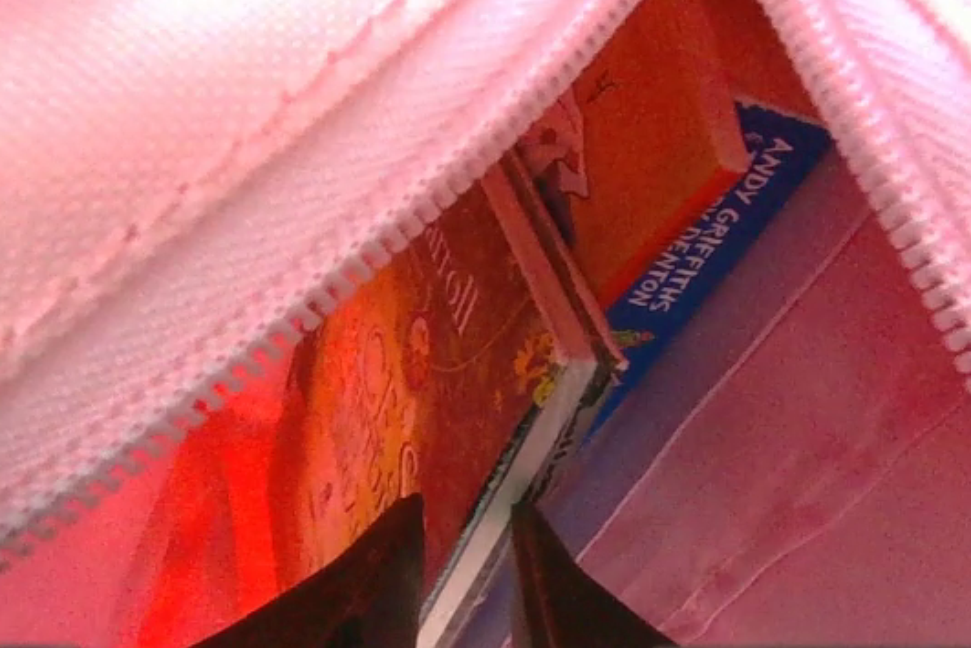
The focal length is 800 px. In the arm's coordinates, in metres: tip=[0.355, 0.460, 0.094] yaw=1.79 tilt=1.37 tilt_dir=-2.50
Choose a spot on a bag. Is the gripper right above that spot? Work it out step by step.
Bag: at (63, 183)
Where the gripper would land: (650, 526)
Error right in the image ≈ 0.059 m (measured parallel to the ground, though from here the point appears left of the landing spot)
Error up in the image ≈ 0.023 m
Image right, in the arm's axes = (cos(yaw), sin(yaw)) = (cos(1.79), sin(1.79)) = (-0.217, 0.976)
Image up, in the arm's axes = (-sin(yaw), cos(yaw)) = (-0.976, -0.217)
Move = error right × image right + error up × image up = 0.059 × (-0.217, 0.976) + 0.023 × (-0.976, -0.217) = (-0.035, 0.053) m
New position = tip + move = (0.355, 0.460) + (-0.035, 0.053) = (0.320, 0.513) m
Length of the move = √((-0.035)² + 0.053²) = 0.064 m
Lined up (within 0.02 m)? 0.064 ≥ 0.02, so no
